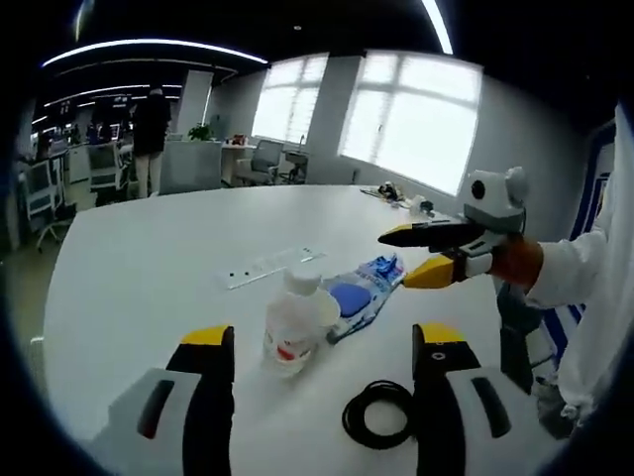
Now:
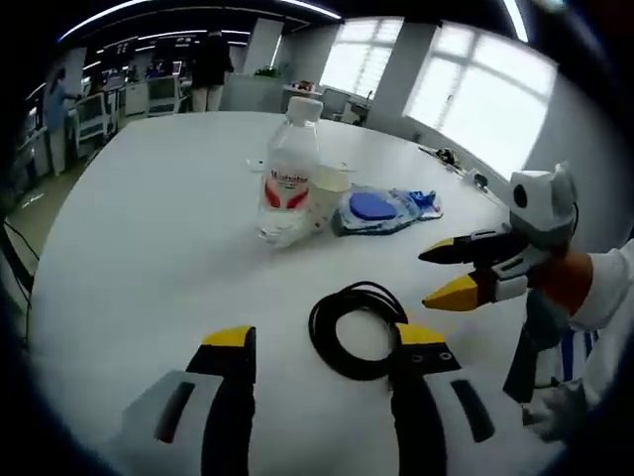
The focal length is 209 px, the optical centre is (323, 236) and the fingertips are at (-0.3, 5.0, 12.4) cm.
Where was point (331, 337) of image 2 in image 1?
[365, 429]
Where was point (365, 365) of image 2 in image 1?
[394, 437]
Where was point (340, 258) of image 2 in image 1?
[343, 364]
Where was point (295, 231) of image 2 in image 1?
[302, 360]
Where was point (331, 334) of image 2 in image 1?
[364, 428]
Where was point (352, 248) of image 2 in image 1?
[349, 349]
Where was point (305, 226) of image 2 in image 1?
[308, 354]
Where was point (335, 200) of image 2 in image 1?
[328, 324]
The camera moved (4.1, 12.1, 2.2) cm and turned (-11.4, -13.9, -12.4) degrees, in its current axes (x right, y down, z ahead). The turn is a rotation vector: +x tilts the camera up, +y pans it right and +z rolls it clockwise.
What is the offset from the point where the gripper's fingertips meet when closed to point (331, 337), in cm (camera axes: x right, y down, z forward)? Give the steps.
Match in image 1: (365, 429)
Lens distortion: too large to triangulate
Depth by eye ≈ 18.1 cm
Right of the camera ≈ 0.8 cm
Down from the camera ≈ 9.5 cm
Offset = (right, down, depth) - fingertips = (0.8, 9.5, 18.1) - (-0.3, 5.0, 12.4) = (1.1, 4.5, 5.7) cm
If I closed now, would that point be between the fingertips? no
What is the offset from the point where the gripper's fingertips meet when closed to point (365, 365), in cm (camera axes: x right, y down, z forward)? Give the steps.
Match in image 1: (394, 437)
Lens distortion: too large to triangulate
Depth by eye ≈ 16.6 cm
Right of the camera ≈ 3.9 cm
Down from the camera ≈ 12.1 cm
Offset = (right, down, depth) - fingertips = (3.9, 12.1, 16.6) - (-0.3, 5.0, 12.4) = (4.2, 7.1, 4.2) cm
If I closed now, would that point be between the fingertips? no
